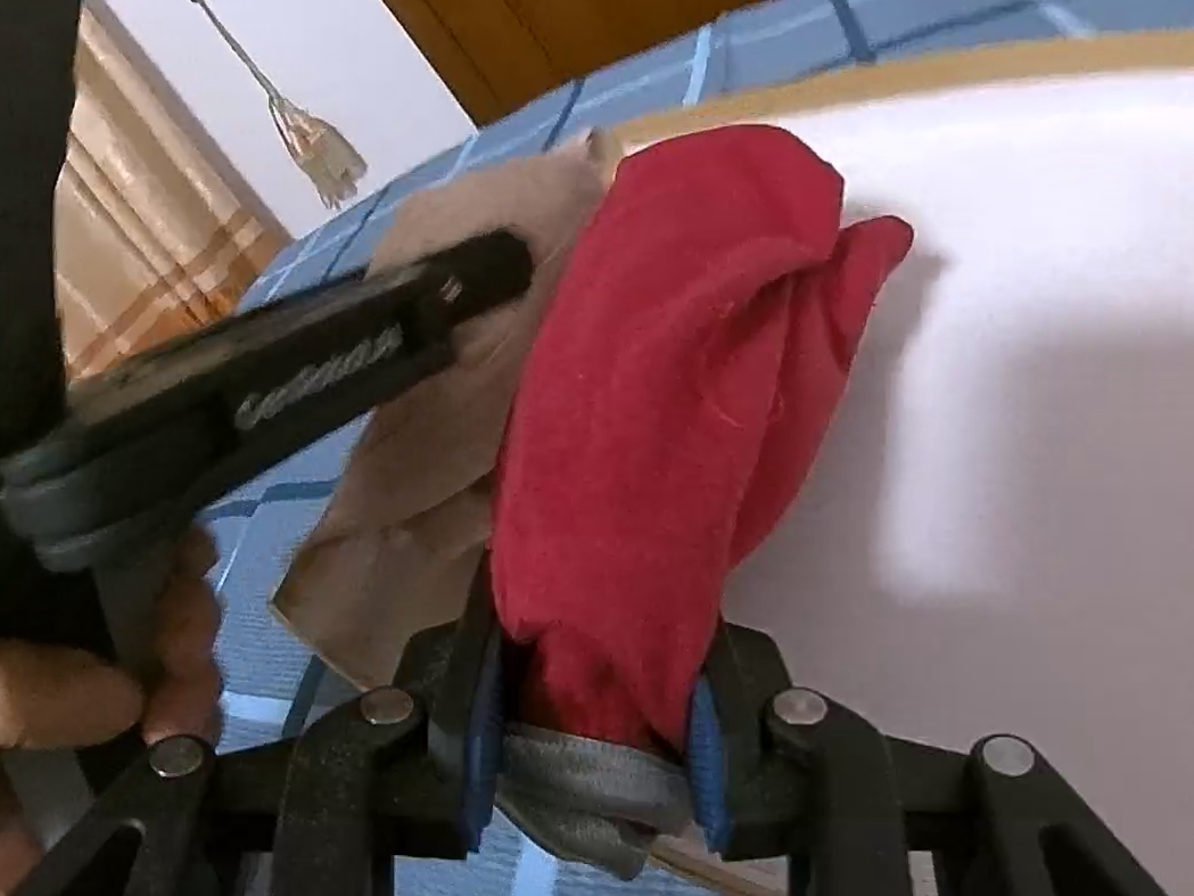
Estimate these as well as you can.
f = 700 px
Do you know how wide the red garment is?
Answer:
Roughly 2.1 inches.
